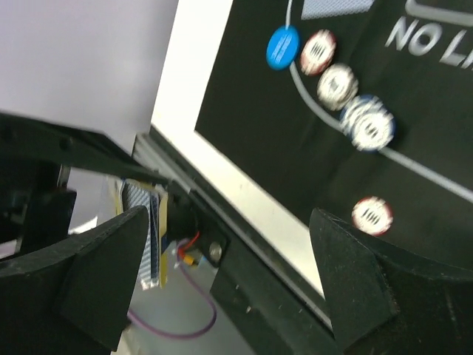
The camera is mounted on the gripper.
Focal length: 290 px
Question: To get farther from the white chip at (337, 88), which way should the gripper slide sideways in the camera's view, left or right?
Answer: left

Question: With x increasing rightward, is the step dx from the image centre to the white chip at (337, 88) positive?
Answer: yes

